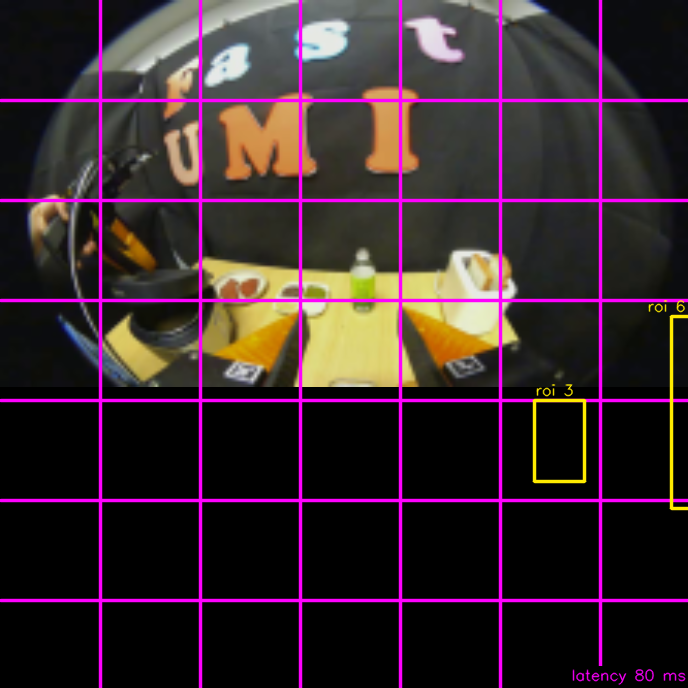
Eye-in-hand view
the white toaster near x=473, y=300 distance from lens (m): 0.312
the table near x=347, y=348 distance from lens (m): 0.361
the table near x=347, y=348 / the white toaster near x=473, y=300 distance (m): 0.293
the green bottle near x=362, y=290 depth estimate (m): 0.459
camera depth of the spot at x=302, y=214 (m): 0.729
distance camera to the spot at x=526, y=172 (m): 0.560
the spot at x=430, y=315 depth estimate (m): 0.437
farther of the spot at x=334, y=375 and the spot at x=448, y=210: spot at x=448, y=210
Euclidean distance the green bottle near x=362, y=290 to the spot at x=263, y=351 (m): 0.424
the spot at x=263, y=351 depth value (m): 0.078
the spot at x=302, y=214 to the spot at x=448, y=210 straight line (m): 0.487
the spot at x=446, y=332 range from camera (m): 0.089
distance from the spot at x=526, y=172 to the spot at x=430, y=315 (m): 0.627
